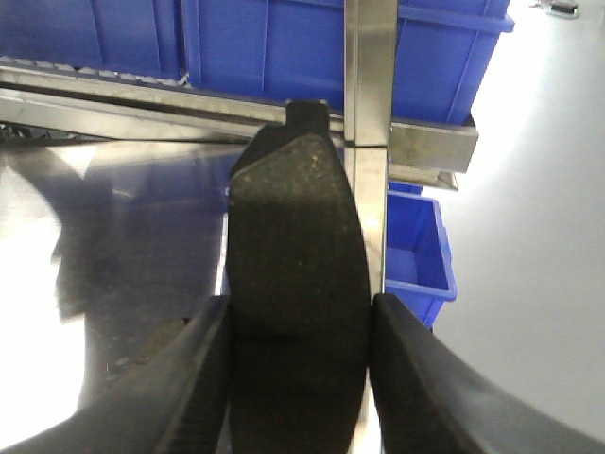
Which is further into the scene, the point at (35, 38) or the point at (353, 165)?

the point at (35, 38)

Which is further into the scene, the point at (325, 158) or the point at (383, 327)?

the point at (325, 158)

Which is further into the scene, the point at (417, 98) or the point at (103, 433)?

the point at (417, 98)

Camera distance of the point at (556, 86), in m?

approximately 2.884 m

